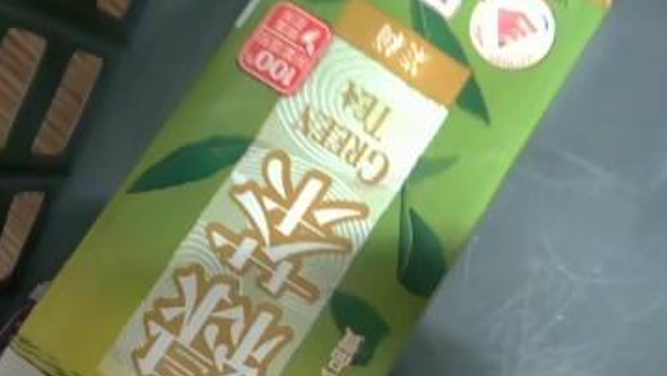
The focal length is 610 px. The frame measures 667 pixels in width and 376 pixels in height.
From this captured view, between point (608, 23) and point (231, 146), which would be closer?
point (231, 146)

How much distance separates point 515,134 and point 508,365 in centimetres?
7.8

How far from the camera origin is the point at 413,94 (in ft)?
0.360

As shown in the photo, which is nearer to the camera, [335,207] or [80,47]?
[335,207]

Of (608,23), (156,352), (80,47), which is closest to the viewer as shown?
(156,352)

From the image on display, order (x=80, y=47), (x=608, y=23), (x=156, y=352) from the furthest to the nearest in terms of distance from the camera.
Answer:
1. (x=608, y=23)
2. (x=80, y=47)
3. (x=156, y=352)

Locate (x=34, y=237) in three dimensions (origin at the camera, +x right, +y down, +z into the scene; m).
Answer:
(-0.081, 0.013, 0.153)

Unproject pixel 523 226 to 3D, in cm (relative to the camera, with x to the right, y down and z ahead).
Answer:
(4.8, 1.0, 16.2)

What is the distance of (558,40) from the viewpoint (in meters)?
0.117

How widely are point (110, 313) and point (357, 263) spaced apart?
4.2 cm

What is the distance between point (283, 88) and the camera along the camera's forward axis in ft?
0.348

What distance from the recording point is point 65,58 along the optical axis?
5.22 inches

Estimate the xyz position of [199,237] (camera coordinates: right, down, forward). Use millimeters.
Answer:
(-22, 8, 98)

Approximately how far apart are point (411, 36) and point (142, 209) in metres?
0.056

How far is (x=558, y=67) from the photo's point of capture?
116 mm

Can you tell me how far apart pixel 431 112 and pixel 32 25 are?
8.0 centimetres

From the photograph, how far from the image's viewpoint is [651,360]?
0.533 feet

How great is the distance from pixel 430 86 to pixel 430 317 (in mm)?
76

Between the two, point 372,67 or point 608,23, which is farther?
point 608,23

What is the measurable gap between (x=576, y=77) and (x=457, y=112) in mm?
63

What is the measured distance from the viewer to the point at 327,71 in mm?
108

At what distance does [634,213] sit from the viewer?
0.161m

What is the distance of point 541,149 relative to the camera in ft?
0.530
